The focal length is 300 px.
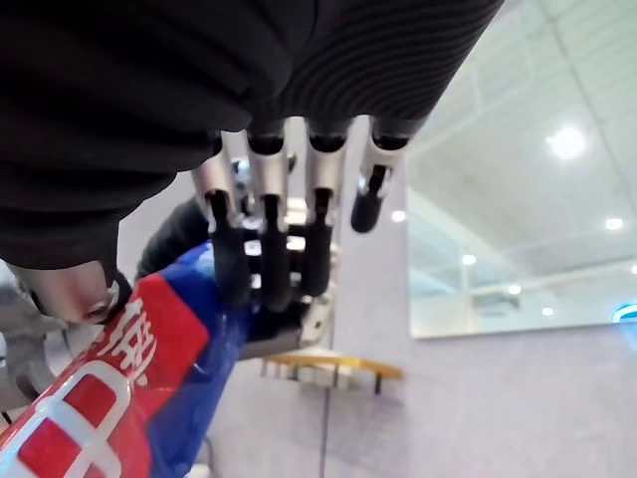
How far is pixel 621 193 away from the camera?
0.367 meters

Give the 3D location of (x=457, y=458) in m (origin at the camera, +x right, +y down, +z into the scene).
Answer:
(0.202, 0.287, 0.409)

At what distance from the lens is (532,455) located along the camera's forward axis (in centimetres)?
34.7

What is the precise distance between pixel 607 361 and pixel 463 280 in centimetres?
19.8

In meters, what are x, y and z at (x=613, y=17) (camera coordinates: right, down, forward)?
(0.472, -0.361, 0.444)

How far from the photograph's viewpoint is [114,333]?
0.115m

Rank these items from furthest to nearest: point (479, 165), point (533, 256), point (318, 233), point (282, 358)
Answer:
point (282, 358)
point (479, 165)
point (533, 256)
point (318, 233)

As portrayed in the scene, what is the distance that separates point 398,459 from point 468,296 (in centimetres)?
28.2

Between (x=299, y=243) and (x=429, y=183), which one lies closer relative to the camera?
(x=299, y=243)

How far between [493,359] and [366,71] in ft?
1.528

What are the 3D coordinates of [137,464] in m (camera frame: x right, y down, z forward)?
(-0.059, 0.074, 0.102)

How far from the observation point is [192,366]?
0.125 meters

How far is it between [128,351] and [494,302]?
1.552ft

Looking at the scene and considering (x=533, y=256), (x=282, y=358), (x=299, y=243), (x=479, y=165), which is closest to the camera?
(x=299, y=243)

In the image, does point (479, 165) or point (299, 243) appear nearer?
point (299, 243)

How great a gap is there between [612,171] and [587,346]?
228mm

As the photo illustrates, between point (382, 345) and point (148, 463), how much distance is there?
20.45 inches

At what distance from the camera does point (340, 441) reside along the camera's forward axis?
0.580 meters

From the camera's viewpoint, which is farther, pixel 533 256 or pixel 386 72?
pixel 533 256

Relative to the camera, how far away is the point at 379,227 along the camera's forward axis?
690mm

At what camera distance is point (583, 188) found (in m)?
0.402

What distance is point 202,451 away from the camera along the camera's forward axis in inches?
35.90

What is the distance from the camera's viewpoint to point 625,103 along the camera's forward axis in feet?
1.295
